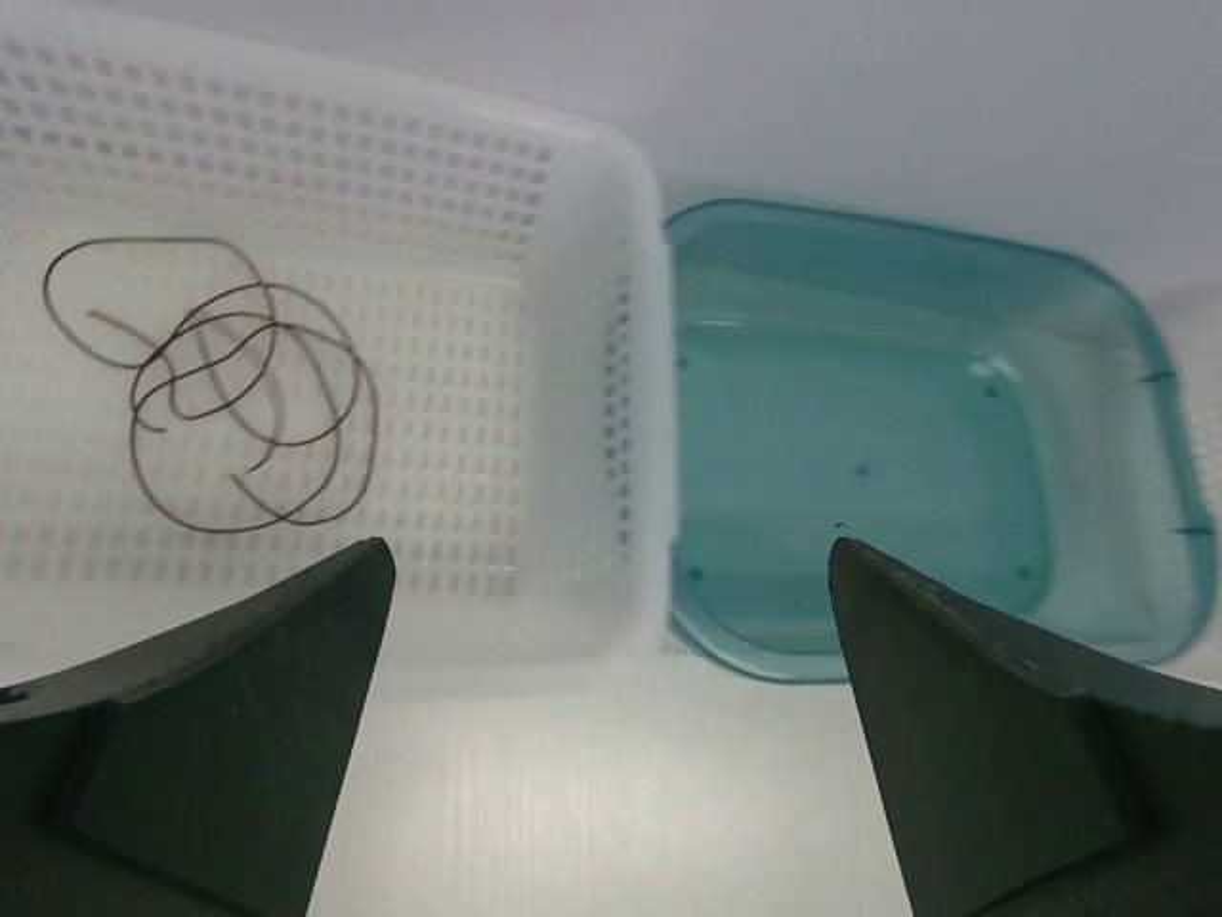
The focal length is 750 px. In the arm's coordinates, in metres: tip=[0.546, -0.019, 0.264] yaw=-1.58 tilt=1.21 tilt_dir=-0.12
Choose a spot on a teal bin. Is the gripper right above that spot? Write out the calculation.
Teal bin: pixel (951, 400)
Going straight down, the gripper lands at: (450, 648)
Error right in the picture ~ 0.337 m
Error up in the picture ~ 0.176 m
Picture right, in the arm's axes = (cos(yaw), sin(yaw)) = (cos(-1.58), sin(-1.58)) = (-0.009, -1.000)
Picture up, in the arm's axes = (-sin(yaw), cos(yaw)) = (1.000, -0.009)
Move = error right * picture right + error up * picture up = 0.337 * (-0.009, -1.000) + 0.176 * (1.000, -0.009) = (0.173, -0.339) m
New position = tip + move = (0.546, -0.019) + (0.173, -0.339) = (0.719, -0.358) m
Length of the move = sqrt(0.173**2 + (-0.339)**2) = 0.381 m
Lined up (within 0.02 m)? 0.381 >= 0.02, so no
